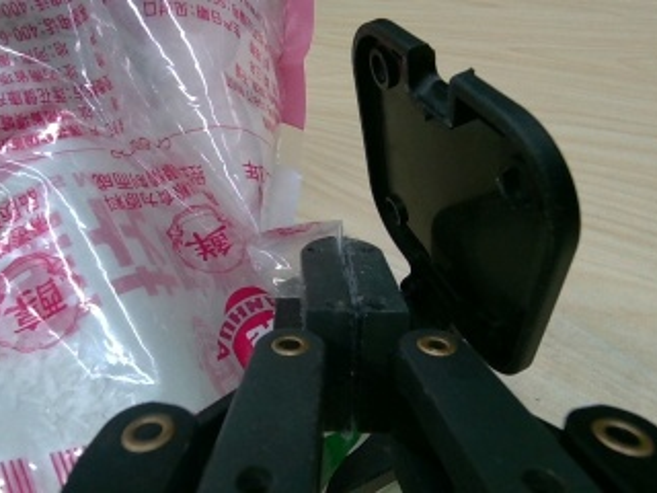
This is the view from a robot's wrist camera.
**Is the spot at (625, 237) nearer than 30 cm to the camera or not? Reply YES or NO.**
YES

